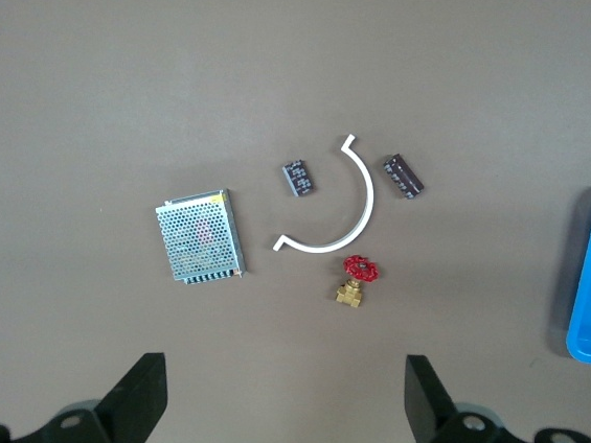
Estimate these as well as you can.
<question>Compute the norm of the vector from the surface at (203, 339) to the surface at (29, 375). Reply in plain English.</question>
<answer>Close to 0.303m.</answer>
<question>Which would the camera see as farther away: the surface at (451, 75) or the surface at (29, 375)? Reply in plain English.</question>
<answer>I think the surface at (29, 375).</answer>
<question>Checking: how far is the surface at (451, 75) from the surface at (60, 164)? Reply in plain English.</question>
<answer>0.589m</answer>
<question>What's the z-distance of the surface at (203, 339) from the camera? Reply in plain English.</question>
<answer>Its depth is about 0.648m.</answer>
